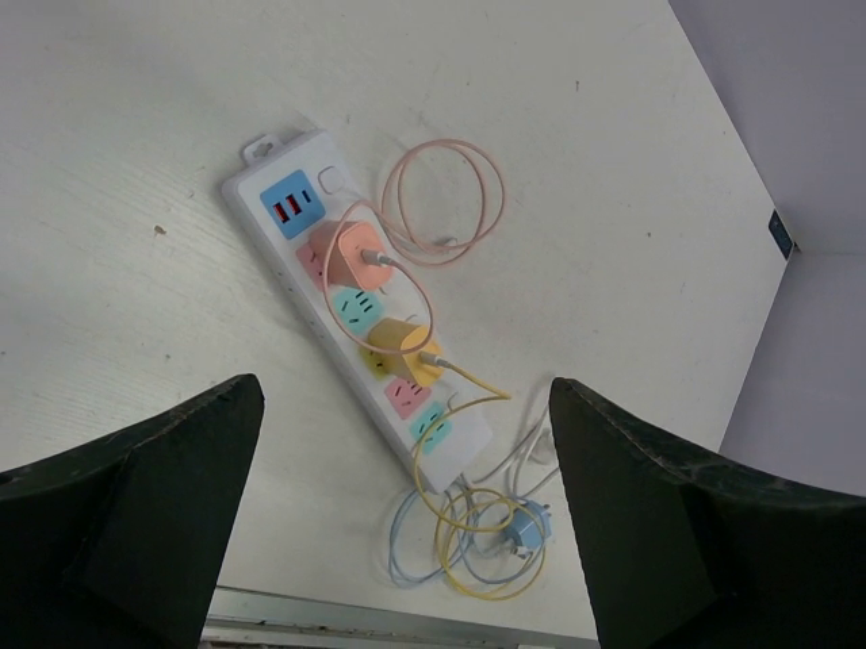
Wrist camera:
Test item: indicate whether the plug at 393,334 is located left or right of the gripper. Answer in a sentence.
For the plug at 393,334, it's left.

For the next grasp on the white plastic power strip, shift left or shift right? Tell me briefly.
Left, as far as I can tell.

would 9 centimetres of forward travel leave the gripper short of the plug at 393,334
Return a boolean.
true

